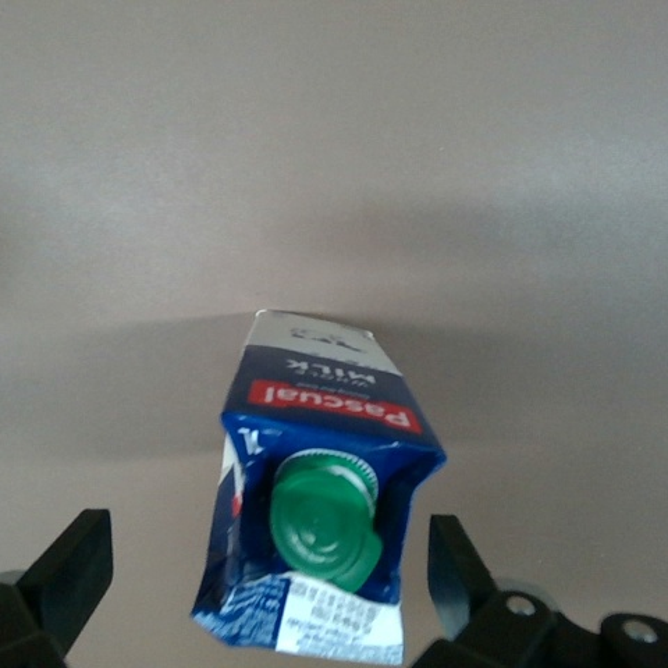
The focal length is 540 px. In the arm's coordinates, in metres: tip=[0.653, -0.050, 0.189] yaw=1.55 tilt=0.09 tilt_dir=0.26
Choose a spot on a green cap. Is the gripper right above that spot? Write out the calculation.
Green cap: at (326, 539)
Going straight down, the gripper lands at: (271, 543)
Error right in the picture ≈ 0.017 m
Error up in the picture ≈ 0.008 m
Picture right, in the arm's axes = (cos(yaw), sin(yaw)) = (cos(1.55), sin(1.55)) = (0.021, 1.000)
Picture up, in the arm's axes = (-sin(yaw), cos(yaw)) = (-1.000, 0.021)
Move = error right * picture right + error up * picture up = 0.017 * (0.021, 1.000) + 0.008 * (-1.000, 0.021) = (-0.008, 0.017) m
New position = tip + move = (0.653, -0.050) + (-0.008, 0.017) = (0.645, -0.033) m
Distance to move = sqrt((-0.008)^2 + 0.017^2) = 0.019 m
Lined up (within 0.02 m)? 0.019 < 0.02, so yes
